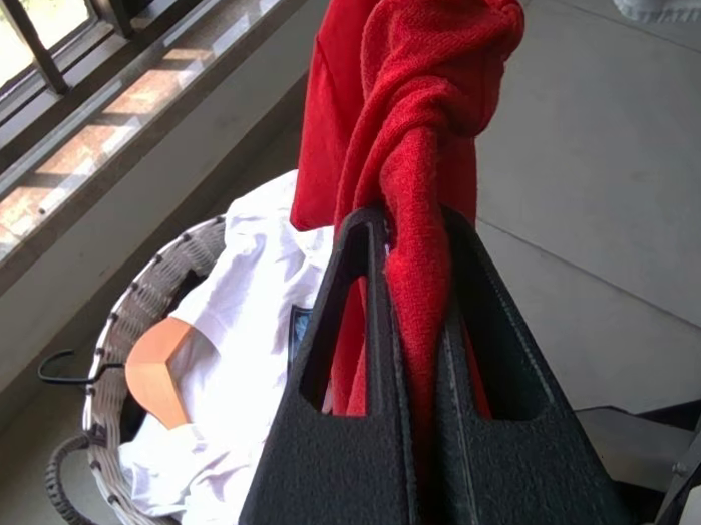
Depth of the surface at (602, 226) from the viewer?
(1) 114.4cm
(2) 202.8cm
1
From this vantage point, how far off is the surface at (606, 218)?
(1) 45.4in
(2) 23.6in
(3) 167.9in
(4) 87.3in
1
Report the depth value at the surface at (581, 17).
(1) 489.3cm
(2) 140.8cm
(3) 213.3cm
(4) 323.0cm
2
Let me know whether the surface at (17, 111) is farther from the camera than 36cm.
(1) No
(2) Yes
2
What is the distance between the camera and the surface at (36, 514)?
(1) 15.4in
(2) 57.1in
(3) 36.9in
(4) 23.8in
3
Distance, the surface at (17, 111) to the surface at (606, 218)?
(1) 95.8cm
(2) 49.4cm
1
